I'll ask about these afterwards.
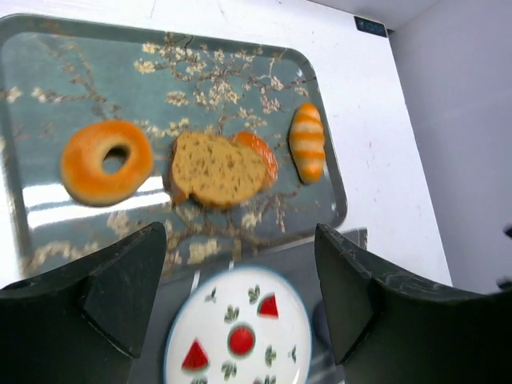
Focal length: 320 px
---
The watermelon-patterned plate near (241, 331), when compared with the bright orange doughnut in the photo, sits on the right.
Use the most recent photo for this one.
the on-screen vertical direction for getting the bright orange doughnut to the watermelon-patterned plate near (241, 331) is down
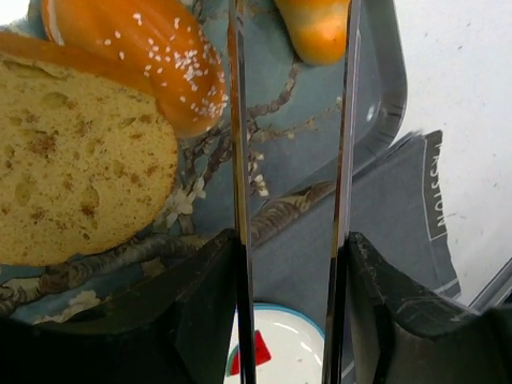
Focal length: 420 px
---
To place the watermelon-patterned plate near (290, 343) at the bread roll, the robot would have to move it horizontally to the left in the image.
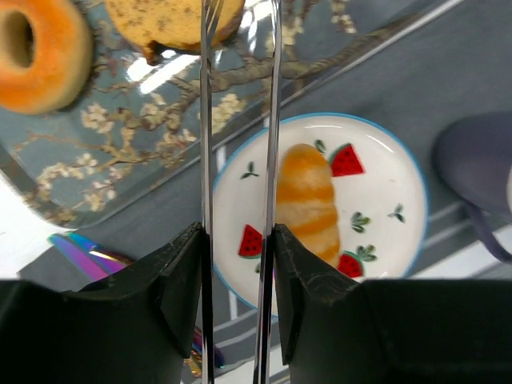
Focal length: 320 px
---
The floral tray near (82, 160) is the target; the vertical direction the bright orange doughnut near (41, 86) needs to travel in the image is down.
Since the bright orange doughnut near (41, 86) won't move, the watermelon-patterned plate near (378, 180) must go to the left in the image to meet it.
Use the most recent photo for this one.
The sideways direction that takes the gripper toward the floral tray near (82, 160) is left.
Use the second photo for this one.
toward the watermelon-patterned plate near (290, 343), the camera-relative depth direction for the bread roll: farther
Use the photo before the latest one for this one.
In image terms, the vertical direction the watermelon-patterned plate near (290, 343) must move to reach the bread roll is up.
